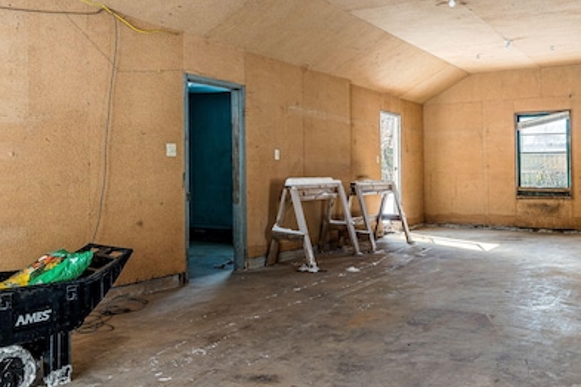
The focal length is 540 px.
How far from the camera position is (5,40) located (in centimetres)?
409

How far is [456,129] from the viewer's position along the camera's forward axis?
10085 mm

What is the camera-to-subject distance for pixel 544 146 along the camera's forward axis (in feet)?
30.3

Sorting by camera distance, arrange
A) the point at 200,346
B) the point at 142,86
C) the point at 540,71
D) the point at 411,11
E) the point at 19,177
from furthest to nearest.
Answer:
the point at 540,71 → the point at 411,11 → the point at 142,86 → the point at 19,177 → the point at 200,346

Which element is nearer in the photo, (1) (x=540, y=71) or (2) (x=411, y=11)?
(2) (x=411, y=11)

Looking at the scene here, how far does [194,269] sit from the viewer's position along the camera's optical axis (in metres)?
6.40

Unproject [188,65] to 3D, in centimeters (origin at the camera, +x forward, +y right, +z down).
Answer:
(545, -101, -128)

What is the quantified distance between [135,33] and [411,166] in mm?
6366

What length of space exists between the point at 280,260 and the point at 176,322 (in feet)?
8.59

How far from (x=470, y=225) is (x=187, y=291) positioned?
6.53m

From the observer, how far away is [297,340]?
355cm

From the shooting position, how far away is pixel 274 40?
612 cm

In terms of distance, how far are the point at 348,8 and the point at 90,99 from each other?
3.00 m

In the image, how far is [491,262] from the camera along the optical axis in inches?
246

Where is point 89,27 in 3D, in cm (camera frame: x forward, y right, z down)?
(459, -166, -139)

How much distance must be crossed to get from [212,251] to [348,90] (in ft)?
10.2

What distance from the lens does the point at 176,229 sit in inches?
212

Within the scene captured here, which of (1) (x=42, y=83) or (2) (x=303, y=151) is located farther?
(2) (x=303, y=151)

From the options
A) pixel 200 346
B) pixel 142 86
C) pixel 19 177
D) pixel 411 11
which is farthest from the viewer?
pixel 411 11

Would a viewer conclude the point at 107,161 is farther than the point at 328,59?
No

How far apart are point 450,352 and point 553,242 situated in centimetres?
539

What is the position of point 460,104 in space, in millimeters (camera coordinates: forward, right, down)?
(9999, 3264, -1717)

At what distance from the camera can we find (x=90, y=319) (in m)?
4.22
